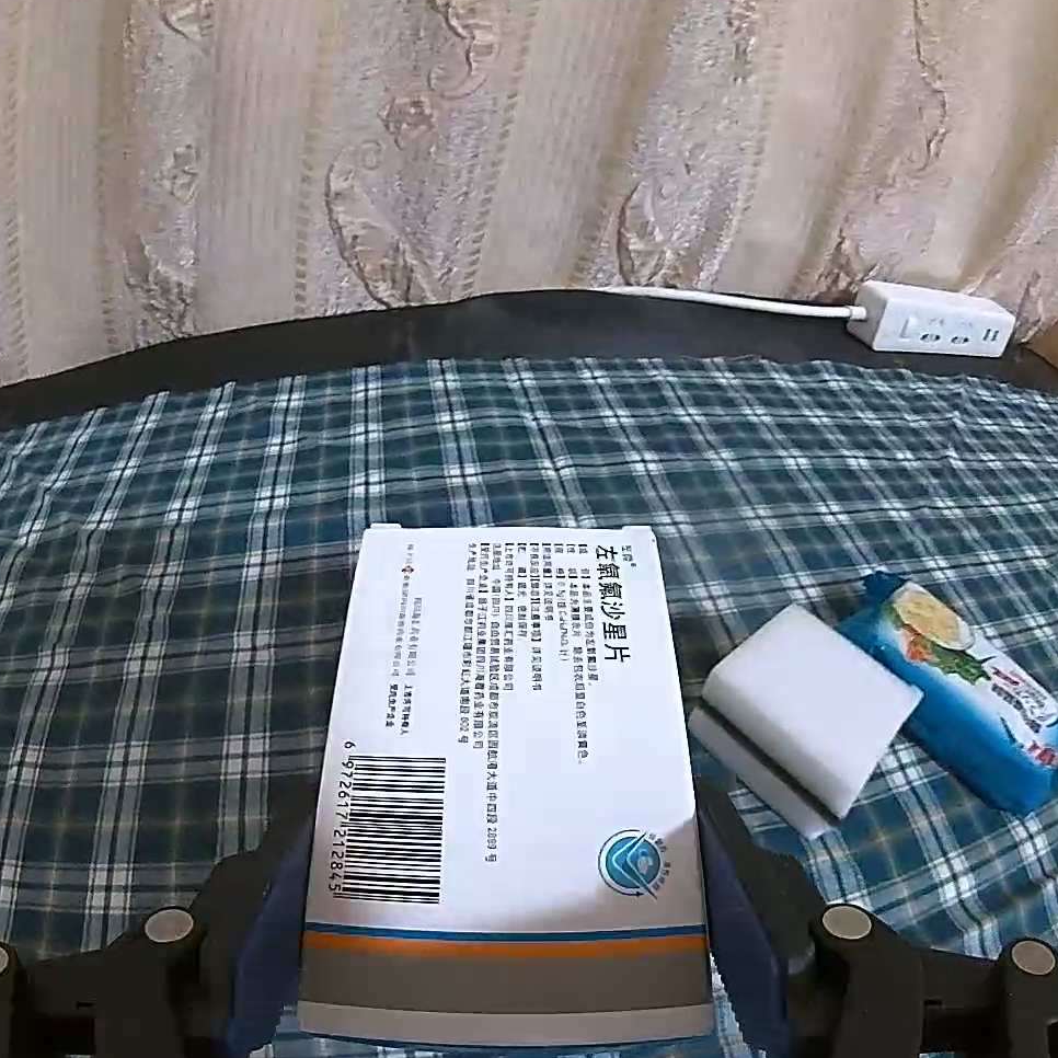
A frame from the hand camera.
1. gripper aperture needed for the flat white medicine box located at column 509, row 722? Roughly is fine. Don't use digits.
Six centimetres
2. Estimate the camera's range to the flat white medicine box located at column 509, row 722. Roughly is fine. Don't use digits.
Eleven centimetres
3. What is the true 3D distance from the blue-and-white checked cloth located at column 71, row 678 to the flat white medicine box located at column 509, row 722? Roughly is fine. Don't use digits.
Sixteen centimetres
